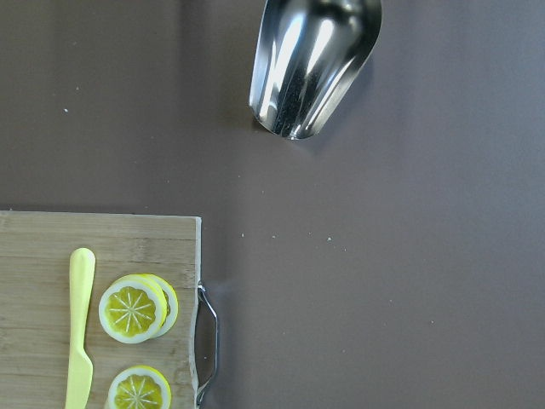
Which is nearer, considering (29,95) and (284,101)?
(284,101)

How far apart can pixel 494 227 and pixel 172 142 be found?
308 mm

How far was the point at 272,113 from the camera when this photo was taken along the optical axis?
1.150ft

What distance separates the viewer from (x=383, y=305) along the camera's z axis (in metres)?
0.367

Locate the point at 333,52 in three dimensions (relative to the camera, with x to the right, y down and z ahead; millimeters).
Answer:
(51, -128, 335)

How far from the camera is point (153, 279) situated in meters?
0.354

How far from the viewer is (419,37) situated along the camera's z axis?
1.172ft

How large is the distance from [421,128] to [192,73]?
21.8cm

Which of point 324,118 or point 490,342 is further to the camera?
point 490,342

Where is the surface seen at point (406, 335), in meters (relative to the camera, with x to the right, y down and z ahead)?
(0.124, 0.123, 0.367)

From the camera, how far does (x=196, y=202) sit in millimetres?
372

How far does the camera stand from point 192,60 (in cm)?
36.9

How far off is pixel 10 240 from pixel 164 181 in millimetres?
152

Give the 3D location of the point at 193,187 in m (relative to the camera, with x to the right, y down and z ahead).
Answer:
(-0.075, -0.014, 0.372)

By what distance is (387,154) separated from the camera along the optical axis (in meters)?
0.362

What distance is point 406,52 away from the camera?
358 millimetres

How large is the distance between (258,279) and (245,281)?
12mm

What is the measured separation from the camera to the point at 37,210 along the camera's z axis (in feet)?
1.245

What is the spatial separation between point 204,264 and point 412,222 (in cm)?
19.8

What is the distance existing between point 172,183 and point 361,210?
0.179 metres

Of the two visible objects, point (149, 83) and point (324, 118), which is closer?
point (324, 118)
